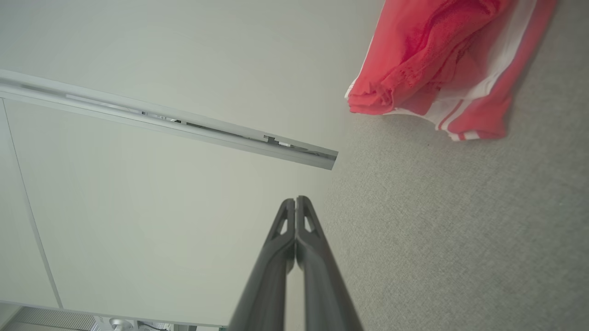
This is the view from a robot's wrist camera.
Prompt: Which has the lower depth value, the surface at <156, 66> or the desk seen at <436, 230>?
Response: the desk seen at <436, 230>

Prompt: Depth check: which is nearer the camera, the surface at <251, 225> or the surface at <346, 14>?
Response: the surface at <346, 14>

Prompt: For this image, determine the depth of the surface at <193, 48>.
Response: around 58.2 cm

Prompt: Depth of the surface at <294, 55> from the viewer?
Response: around 61.1 cm

